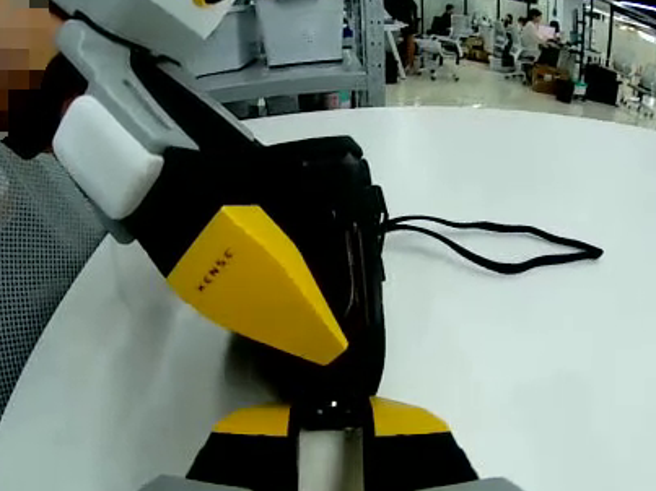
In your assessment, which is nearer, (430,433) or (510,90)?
(430,433)

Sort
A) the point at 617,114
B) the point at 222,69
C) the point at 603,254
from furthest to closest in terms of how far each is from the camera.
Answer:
the point at 617,114 → the point at 222,69 → the point at 603,254

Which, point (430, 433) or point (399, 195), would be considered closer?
point (430, 433)

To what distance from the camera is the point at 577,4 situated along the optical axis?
3.53 metres

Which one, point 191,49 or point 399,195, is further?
point 399,195

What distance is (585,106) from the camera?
322.4 centimetres

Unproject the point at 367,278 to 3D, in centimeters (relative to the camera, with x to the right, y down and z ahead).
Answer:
(1.2, 1.0, 10.5)

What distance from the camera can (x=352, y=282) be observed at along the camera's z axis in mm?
104

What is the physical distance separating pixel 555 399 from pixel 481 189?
183 millimetres

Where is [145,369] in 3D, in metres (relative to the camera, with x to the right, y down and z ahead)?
(-0.092, 0.063, 0.147)

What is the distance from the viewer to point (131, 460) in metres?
0.11

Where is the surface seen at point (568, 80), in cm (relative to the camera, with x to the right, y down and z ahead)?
(315.6, -215.9, 330.8)

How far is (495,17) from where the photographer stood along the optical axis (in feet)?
15.08

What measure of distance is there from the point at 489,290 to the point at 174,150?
167mm

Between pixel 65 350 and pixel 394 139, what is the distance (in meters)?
0.35

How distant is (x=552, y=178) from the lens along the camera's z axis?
0.885 ft

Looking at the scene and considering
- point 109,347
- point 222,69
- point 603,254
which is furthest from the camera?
point 222,69

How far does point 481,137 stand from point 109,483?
0.43 meters

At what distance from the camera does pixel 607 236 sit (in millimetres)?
198

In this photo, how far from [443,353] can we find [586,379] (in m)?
0.08

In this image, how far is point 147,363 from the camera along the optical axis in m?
0.15

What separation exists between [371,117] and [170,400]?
386 mm

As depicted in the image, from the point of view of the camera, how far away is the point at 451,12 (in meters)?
4.77
